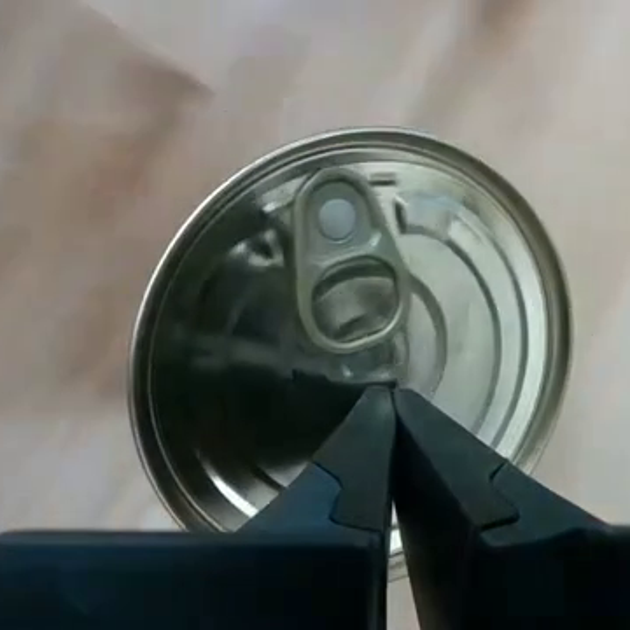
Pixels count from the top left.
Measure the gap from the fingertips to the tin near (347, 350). 3.0 cm.
